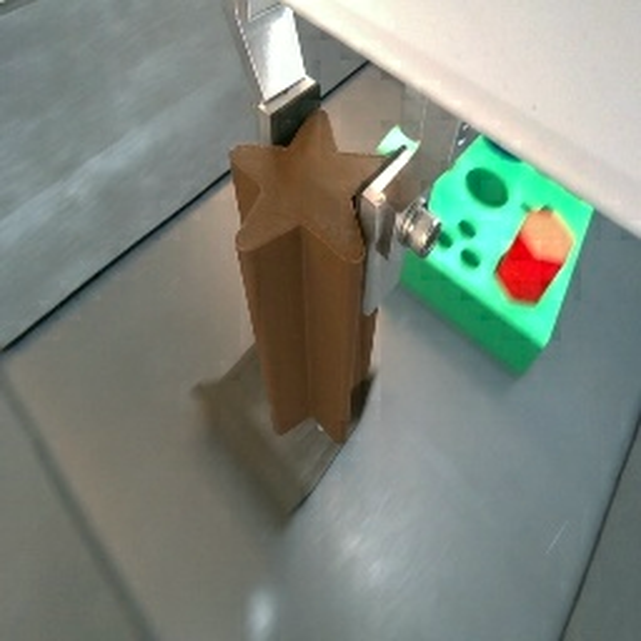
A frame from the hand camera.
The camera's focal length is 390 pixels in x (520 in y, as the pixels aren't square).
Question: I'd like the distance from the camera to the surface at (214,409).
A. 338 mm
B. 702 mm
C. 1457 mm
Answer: A.

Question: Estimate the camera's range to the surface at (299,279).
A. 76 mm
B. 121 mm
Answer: B.

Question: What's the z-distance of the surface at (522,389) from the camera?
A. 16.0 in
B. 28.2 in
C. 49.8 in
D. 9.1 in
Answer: A.

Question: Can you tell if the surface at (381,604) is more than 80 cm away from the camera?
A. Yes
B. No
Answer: B.

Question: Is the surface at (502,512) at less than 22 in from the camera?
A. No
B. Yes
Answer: B.

